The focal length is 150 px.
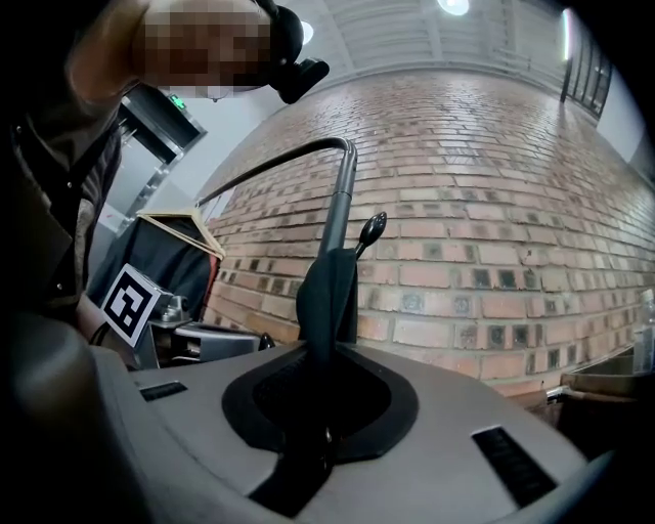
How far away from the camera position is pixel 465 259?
28.1cm

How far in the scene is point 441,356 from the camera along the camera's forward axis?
23.1 cm

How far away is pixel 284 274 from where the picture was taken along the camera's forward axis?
0.46m

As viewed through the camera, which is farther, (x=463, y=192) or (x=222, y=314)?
(x=222, y=314)

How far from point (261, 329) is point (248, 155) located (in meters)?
1.76

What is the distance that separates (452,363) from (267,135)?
2.31 metres

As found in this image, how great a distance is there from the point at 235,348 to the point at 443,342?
0.35 meters

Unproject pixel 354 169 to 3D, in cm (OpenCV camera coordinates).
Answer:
(4.0, -13.8, 20.9)

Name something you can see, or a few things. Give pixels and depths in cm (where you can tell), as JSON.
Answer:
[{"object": "wooden hanger", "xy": [180, 221]}, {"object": "small knobbed peg", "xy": [369, 227], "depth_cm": 13.9}, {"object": "dark strap", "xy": [321, 291]}, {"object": "dark garment", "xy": [154, 269]}]

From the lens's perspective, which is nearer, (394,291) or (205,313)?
(394,291)

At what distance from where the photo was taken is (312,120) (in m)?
1.09

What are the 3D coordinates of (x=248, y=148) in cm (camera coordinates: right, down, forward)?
(-97.7, -139.3, 153.1)

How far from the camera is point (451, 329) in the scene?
0.24 m

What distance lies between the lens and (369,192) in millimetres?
464

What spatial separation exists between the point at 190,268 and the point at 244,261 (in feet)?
0.83

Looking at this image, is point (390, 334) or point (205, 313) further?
point (205, 313)

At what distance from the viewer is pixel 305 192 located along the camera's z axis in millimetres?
594

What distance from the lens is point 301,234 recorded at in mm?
501
